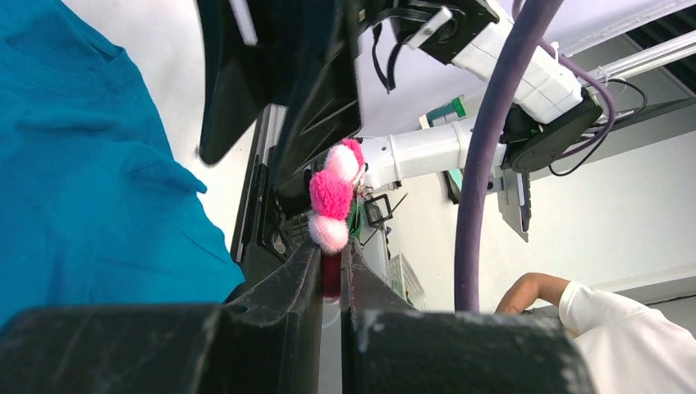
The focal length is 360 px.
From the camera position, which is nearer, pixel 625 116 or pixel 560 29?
pixel 625 116

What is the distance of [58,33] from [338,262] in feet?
1.090

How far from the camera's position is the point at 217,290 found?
0.373m

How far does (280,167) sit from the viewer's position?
215 mm

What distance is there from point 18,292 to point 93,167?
106mm

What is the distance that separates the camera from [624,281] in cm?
201.0

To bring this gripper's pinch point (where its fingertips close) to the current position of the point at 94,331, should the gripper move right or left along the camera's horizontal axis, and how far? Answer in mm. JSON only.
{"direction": "left", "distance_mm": 18}

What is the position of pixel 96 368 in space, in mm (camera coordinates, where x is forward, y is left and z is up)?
(30, 21, -14)

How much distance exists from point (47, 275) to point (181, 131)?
21.5 cm

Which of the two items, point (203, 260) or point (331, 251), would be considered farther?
point (203, 260)

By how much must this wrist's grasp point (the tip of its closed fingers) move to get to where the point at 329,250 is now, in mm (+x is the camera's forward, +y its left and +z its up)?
(-26, 1, 0)

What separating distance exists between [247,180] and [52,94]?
0.249 meters

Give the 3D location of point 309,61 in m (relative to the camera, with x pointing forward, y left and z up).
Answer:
(0.205, 0.021, 0.081)

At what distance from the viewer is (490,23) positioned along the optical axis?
301 millimetres

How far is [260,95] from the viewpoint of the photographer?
10.58 inches

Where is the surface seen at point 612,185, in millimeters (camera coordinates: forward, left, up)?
(2278, -1731, 101)

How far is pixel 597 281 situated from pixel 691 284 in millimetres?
459

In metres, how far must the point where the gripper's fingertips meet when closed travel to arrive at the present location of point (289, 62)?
0.148

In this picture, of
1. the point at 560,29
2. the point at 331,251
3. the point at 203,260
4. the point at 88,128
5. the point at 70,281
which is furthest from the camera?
the point at 560,29

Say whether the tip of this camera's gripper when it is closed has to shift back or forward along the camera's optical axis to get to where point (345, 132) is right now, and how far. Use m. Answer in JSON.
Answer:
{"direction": "forward", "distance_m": 0.106}

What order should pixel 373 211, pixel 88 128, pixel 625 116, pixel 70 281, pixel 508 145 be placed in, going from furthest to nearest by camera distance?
pixel 373 211
pixel 625 116
pixel 508 145
pixel 88 128
pixel 70 281

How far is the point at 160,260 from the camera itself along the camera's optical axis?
0.320 meters

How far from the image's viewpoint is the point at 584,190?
2.323 m

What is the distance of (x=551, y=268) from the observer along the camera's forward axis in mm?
2175

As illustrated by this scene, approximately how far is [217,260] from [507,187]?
0.645 metres

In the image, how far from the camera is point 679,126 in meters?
2.295

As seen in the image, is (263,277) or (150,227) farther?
(263,277)
